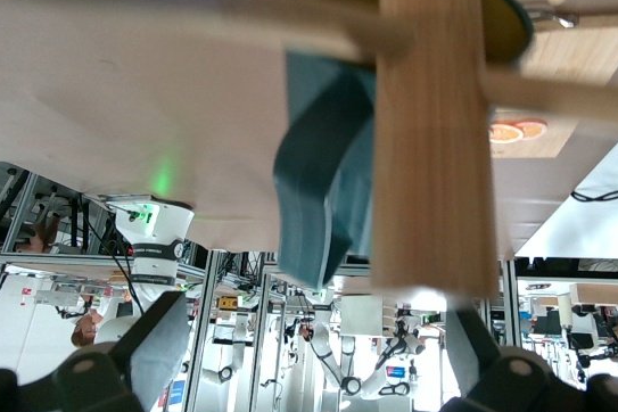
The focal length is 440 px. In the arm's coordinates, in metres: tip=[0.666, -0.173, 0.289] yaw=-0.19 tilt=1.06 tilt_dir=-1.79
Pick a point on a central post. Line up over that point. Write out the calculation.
Central post: at (431, 79)
Spot straight below the gripper: (317, 287)
Error right in the picture: about 0.030 m
Error up in the picture: about 0.092 m
Picture right, in the arm's axes = (cos(yaw), sin(yaw)) = (cos(-0.19), sin(-0.19)) = (0.982, -0.189)
Picture up, in the arm's axes = (-sin(yaw), cos(yaw)) = (0.189, 0.982)
Move = error right * picture right + error up * picture up = 0.030 * (0.982, -0.189) + 0.092 * (0.189, 0.982) = (0.047, 0.085) m
Target = tip + move = (0.666, -0.173) + (0.047, 0.085) = (0.713, -0.088) m
Length of the move = sqrt(0.047^2 + 0.085^2) = 0.097 m
Lined up before moving (within 0.02 m)? 0.097 >= 0.02, so no
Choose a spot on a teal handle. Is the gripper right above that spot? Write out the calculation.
Teal handle: at (319, 182)
Spot straight below the gripper: (317, 287)
Error right in the picture: about 0.002 m
Error up in the picture: about 0.043 m
Picture right, in the arm's axes = (cos(yaw), sin(yaw)) = (cos(-0.19), sin(-0.19)) = (0.982, -0.189)
Picture up, in the arm's axes = (-sin(yaw), cos(yaw)) = (0.189, 0.982)
Move = error right * picture right + error up * picture up = 0.002 * (0.982, -0.189) + 0.043 * (0.189, 0.982) = (0.010, 0.042) m
Target = tip + move = (0.666, -0.173) + (0.010, 0.042) = (0.676, -0.131) m
Length of the move = sqrt(0.010^2 + 0.042^2) = 0.043 m
Lined up (within 0.02 m)? 0.043 >= 0.02, so no
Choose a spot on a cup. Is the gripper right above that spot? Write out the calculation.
Cup: at (323, 147)
Spot straight below the gripper: (317, 287)
Error right in the picture: about 0.004 m
Error up in the picture: about 0.050 m
Picture right, in the arm's axes = (cos(yaw), sin(yaw)) = (cos(-0.19), sin(-0.19)) = (0.982, -0.189)
Picture up, in the arm's axes = (-sin(yaw), cos(yaw)) = (0.189, 0.982)
Move = error right * picture right + error up * picture up = 0.004 * (0.982, -0.189) + 0.050 * (0.189, 0.982) = (0.013, 0.048) m
Target = tip + move = (0.666, -0.173) + (0.013, 0.048) = (0.679, -0.125) m
Length of the move = sqrt(0.013^2 + 0.048^2) = 0.050 m
Lined up (within 0.02 m)? 0.050 >= 0.02, so no
